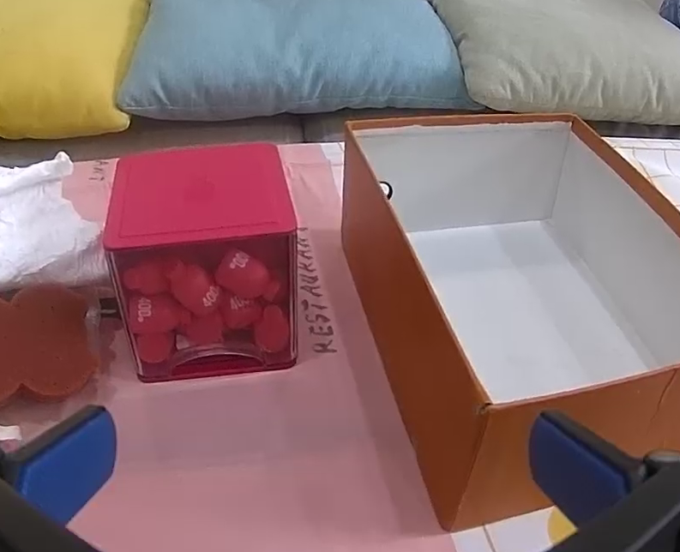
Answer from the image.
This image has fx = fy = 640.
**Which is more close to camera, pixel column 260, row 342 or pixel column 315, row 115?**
Pixel column 260, row 342

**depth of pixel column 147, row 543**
13.6 inches

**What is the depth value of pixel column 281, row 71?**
28.4 inches

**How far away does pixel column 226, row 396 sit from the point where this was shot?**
17.3 inches

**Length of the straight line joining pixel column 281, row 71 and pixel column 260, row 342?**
15.6 inches

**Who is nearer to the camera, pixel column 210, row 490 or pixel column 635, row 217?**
Pixel column 210, row 490

